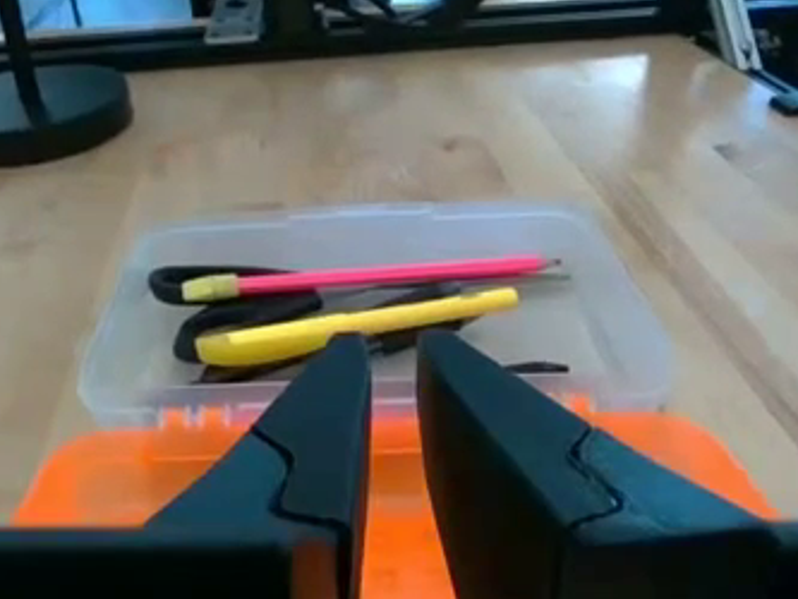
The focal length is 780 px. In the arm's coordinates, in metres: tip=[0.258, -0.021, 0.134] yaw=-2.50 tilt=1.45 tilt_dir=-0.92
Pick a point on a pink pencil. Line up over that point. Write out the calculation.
Pink pencil: pixel (384, 279)
Going straight down, the gripper lands: below the picture
Offset right in the picture ≈ 0.016 m
Offset up in the picture ≈ 0.227 m
Picture right, in the arm's axes = (cos(yaw), sin(yaw)) = (cos(-2.50), sin(-2.50)) = (-0.801, -0.598)
Picture up, in the arm's axes = (-sin(yaw), cos(yaw)) = (0.598, -0.801)
Move = offset right × picture right + offset up × picture up = 0.016 × (-0.801, -0.598) + 0.227 × (0.598, -0.801) = (0.123, -0.191) m
New position = tip + move = (0.258, -0.021) + (0.123, -0.191) = (0.381, -0.212) m
Length of the move = √(0.123² + (-0.191)²) = 0.227 m
Lined up before moving (within 0.02 m)? 0.227 ≥ 0.02, so no
